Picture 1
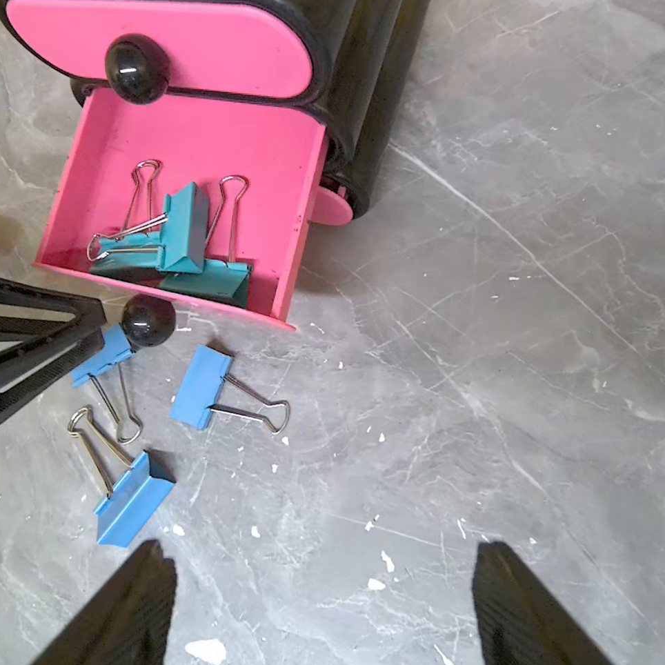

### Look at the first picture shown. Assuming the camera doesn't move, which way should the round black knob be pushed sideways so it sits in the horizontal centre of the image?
Right.

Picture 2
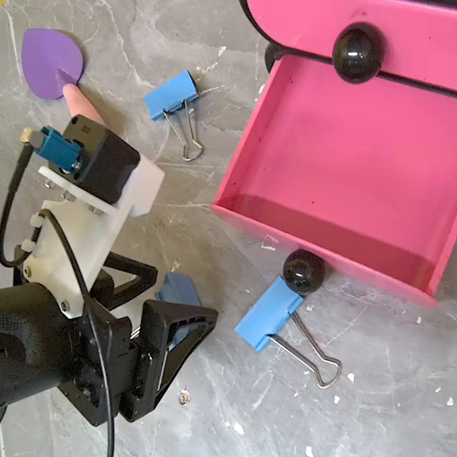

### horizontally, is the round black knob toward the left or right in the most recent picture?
Right.

